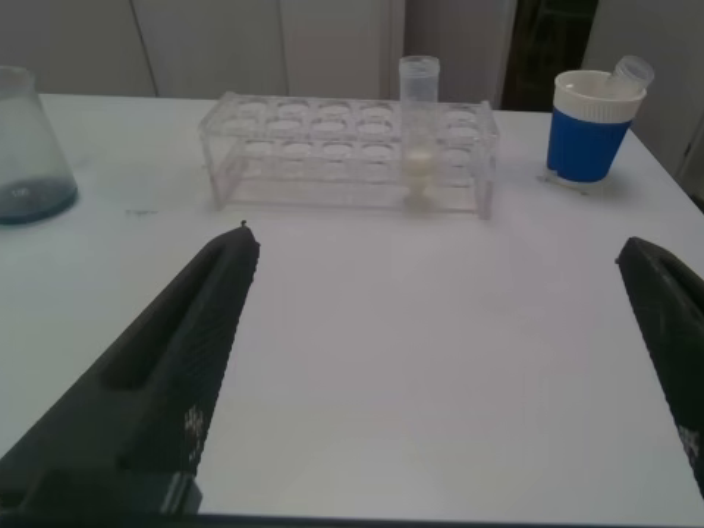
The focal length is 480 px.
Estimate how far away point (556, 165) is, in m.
0.46
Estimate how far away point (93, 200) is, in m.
0.42
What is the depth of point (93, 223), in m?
0.39
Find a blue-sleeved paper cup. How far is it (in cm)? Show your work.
Pixel: (593, 116)
Endpoints: (556, 178), (607, 73)
Apparent span = √((607 - 556)² + (178 - 73)²) = 117 px
Real span ≈ 10.6 cm
Distance = focal length · real span / apparent span = 480 · 10.6 / 117 = 43.5 cm
